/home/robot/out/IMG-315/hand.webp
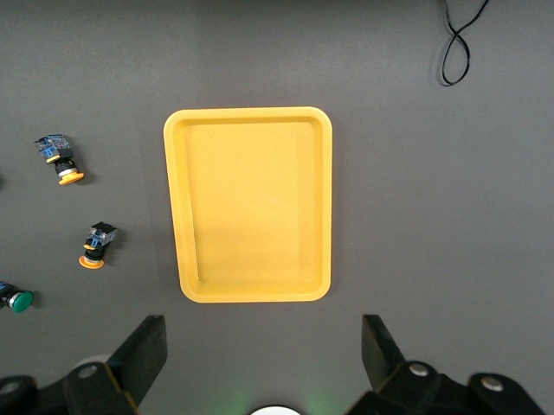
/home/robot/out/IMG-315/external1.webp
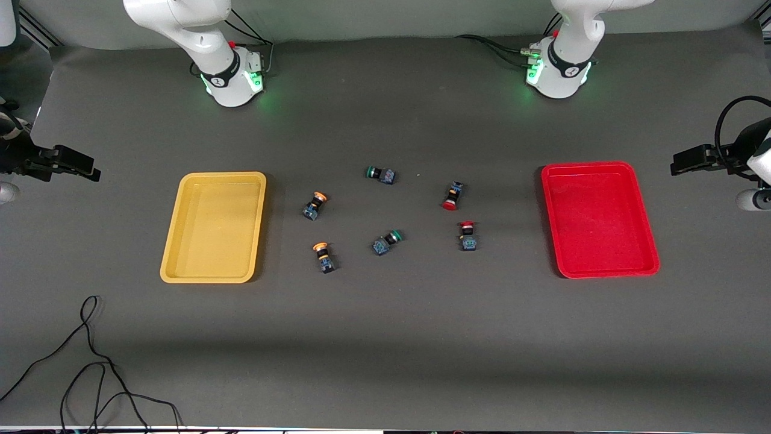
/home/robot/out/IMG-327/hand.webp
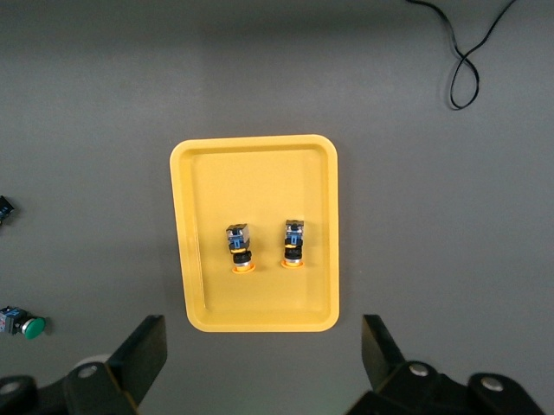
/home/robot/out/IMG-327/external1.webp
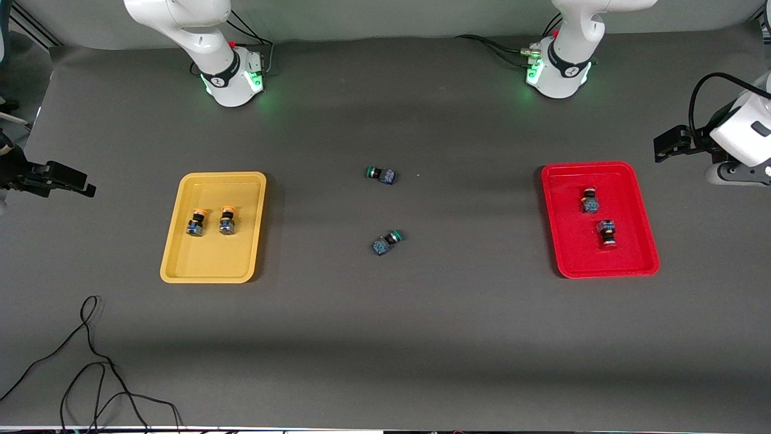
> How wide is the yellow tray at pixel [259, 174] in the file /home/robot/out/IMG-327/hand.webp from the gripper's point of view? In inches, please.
10.4 inches
